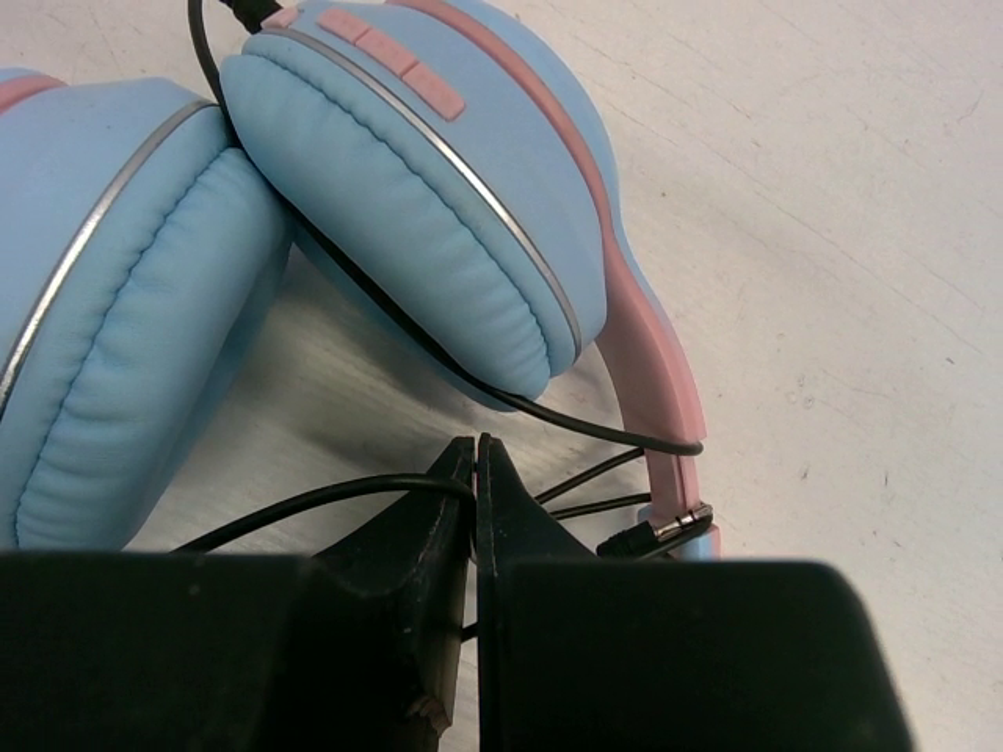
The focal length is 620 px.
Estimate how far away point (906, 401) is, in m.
0.201
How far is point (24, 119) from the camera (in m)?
0.087
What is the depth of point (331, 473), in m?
0.161
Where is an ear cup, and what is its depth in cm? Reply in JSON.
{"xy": [154, 312], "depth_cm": 8.7}
